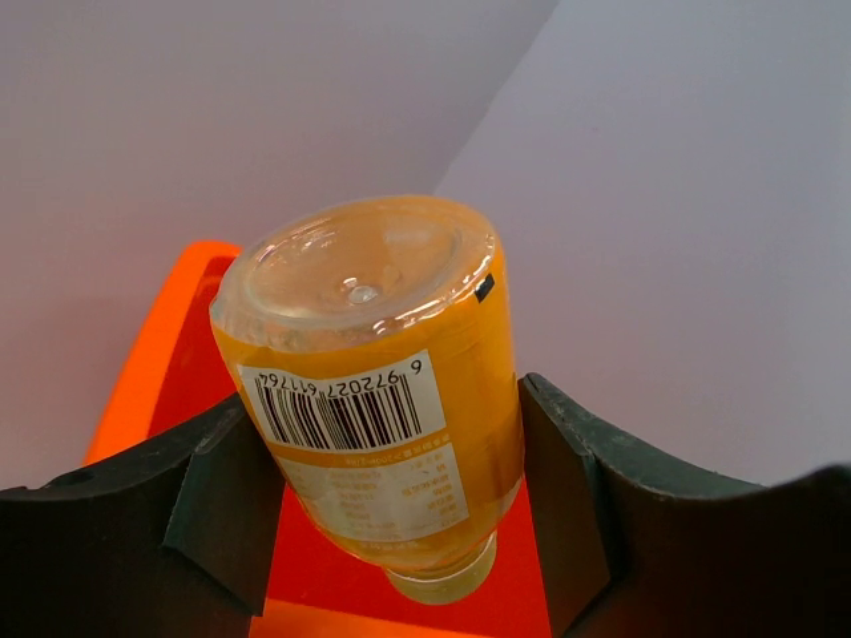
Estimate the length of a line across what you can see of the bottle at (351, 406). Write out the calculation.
Actual size ≈ 5.7 cm
Opposite edges: (251, 416), (516, 390)
Size in the image = √((516 - 251)² + (416 - 390)²) = 266 px
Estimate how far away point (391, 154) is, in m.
0.536
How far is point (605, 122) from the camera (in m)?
0.518
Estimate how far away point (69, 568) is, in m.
0.059
